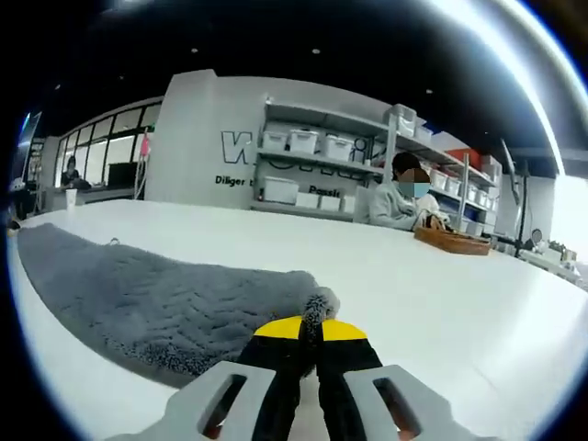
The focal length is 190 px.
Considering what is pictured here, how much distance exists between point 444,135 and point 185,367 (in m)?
4.336

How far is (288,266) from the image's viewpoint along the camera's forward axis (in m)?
0.294

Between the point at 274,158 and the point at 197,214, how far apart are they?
6.528 feet

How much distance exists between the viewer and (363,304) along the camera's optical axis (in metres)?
0.205

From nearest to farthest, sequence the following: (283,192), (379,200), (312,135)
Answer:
(379,200), (312,135), (283,192)

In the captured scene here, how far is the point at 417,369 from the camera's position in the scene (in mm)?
101

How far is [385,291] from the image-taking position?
24.3 centimetres

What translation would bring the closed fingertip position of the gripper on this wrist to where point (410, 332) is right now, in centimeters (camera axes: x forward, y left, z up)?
(2.5, -9.2, -4.6)

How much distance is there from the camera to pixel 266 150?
6.051 feet

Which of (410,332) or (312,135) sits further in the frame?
(312,135)

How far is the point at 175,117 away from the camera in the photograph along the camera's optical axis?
6.535 feet

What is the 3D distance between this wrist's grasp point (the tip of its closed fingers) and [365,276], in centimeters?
18.9

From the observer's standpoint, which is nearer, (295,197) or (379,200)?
(379,200)

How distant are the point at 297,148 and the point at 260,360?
2018 millimetres

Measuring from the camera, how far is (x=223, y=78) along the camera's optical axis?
2066 millimetres

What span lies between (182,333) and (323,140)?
2167 millimetres

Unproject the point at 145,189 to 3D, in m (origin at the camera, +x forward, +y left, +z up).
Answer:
(2.117, 2.342, 0.589)

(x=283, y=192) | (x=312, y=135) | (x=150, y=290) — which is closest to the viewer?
(x=150, y=290)

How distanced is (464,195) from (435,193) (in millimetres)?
508

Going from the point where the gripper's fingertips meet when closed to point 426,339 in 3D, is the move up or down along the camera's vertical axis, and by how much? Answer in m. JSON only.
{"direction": "down", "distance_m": 0.050}

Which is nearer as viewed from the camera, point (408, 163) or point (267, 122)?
point (408, 163)

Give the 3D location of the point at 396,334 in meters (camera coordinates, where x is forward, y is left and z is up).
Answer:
(0.149, -0.086, -0.099)

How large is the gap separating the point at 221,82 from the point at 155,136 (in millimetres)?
1257

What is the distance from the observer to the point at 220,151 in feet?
7.645

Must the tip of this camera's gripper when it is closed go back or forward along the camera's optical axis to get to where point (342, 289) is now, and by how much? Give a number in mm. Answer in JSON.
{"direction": "forward", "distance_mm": 113}

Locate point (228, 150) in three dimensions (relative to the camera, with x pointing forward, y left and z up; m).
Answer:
(2.349, 1.037, 1.080)

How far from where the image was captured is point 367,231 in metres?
0.786
